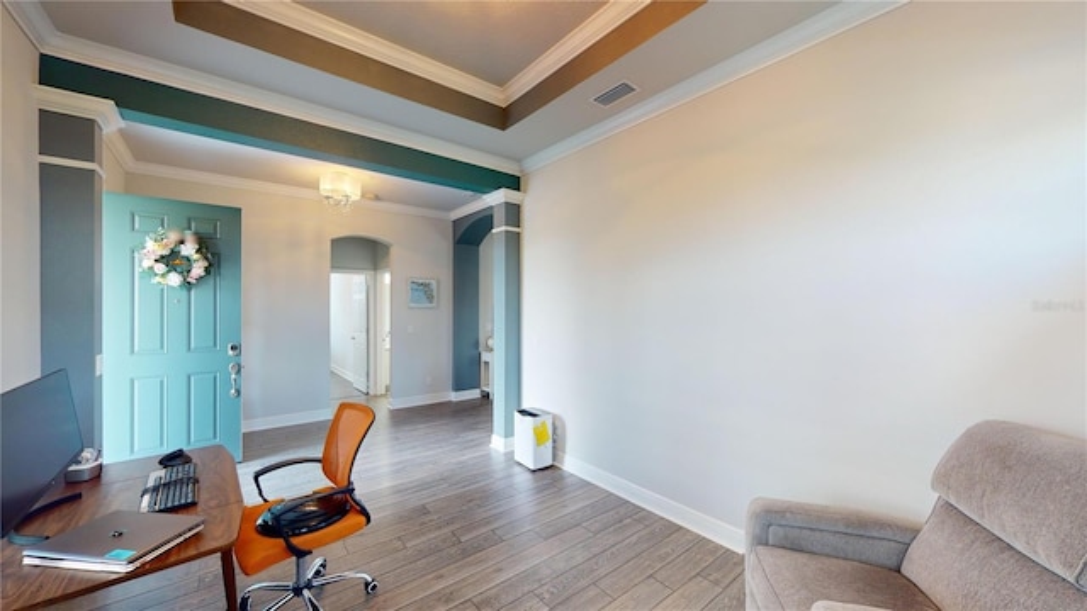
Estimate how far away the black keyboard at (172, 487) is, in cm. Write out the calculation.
Endpoints: (141, 491), (198, 491)
True size ≈ 21.5 cm
Apparent size = 198 - 141 = 57 px
Focal length ≈ 400 px
Distance from the camera = focal length * true size / apparent size = 400 * 21.5 / 57 = 150.9 cm
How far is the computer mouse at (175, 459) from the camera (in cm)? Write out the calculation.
Endpoints: (158, 461), (190, 456)
True size ≈ 14.7 cm
Apparent size = sqrt((190 - 158)^2 + (461 - 456)^2) = 32 px
Distance from the camera = focal length * true size / apparent size = 400 * 14.7 / 32 = 183.8 cm
